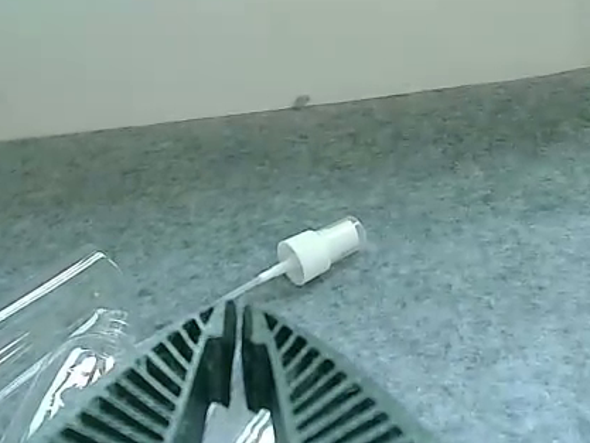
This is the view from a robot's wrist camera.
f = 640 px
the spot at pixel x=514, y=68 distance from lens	0.45 m
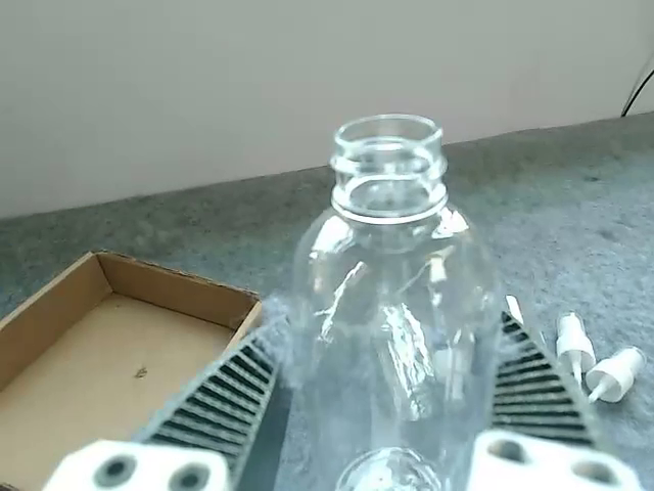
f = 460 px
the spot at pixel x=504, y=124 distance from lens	0.59 m
